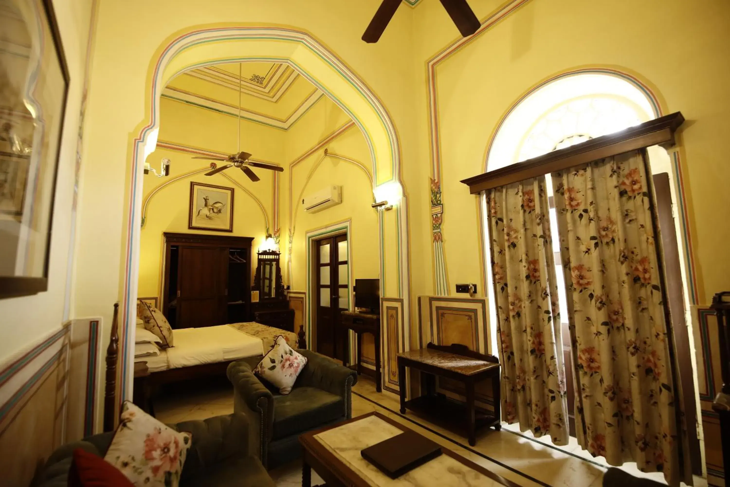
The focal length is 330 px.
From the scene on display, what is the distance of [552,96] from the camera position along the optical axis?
2994mm

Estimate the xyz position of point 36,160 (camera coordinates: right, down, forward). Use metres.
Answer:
(-1.06, -0.27, 1.07)

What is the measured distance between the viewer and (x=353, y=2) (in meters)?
3.74

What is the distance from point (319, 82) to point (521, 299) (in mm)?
3119

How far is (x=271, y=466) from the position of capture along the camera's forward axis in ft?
7.17

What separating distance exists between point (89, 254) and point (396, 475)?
7.04 ft

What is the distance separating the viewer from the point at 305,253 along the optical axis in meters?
6.10

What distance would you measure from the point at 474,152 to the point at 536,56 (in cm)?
95

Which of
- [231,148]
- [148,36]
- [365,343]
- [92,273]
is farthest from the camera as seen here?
[231,148]

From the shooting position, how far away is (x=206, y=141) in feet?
20.4

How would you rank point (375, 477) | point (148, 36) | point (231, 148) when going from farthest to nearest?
point (231, 148) > point (148, 36) > point (375, 477)

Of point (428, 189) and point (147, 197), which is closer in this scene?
point (428, 189)

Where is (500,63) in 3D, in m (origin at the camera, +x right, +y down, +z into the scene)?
(1.33, -1.77, 3.27)

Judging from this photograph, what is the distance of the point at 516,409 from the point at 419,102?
3495 mm

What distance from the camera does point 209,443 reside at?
1694mm

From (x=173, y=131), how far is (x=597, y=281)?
658 centimetres

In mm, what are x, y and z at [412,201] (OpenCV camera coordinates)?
(554, -488, 3863)

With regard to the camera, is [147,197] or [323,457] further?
[147,197]

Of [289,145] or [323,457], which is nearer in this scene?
[323,457]

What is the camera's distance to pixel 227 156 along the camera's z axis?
6.17m

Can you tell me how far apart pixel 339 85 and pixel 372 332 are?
297 cm

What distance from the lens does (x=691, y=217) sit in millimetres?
2113

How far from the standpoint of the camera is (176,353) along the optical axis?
3.35m
